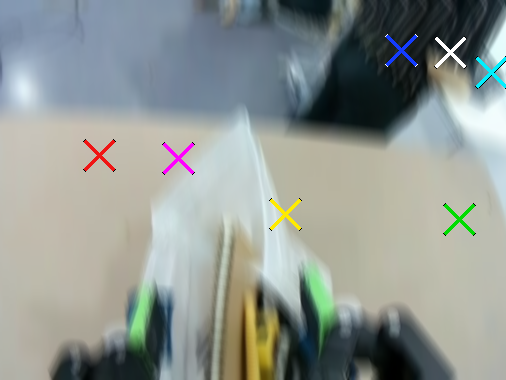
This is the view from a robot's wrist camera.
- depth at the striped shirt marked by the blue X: 76.3 cm
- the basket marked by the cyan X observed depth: 97.7 cm
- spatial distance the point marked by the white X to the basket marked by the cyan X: 56.0 cm
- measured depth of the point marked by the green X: 60.8 cm
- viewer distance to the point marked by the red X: 38.0 cm
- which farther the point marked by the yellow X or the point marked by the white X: the point marked by the white X
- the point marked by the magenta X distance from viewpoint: 42.0 cm
